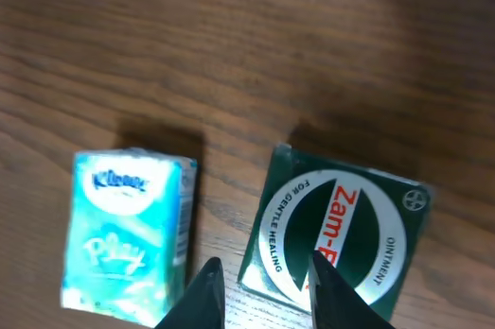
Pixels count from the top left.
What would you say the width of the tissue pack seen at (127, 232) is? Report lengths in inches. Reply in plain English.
Measured across, the tissue pack seen at (127, 232) comes to 2.1 inches.
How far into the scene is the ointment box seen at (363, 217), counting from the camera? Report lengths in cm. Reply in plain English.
The estimated depth of the ointment box seen at (363, 217) from the camera is 11.9 centimetres.
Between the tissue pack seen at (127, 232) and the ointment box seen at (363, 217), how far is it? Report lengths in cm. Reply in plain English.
The segment joining the ointment box seen at (363, 217) and the tissue pack seen at (127, 232) has a length of 10.0 centimetres.
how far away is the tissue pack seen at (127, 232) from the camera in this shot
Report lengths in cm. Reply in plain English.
The camera is separated from the tissue pack seen at (127, 232) by 13.5 centimetres.
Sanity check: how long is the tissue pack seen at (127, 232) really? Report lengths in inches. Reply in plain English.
The actual length of the tissue pack seen at (127, 232) is close to 3.0 inches.
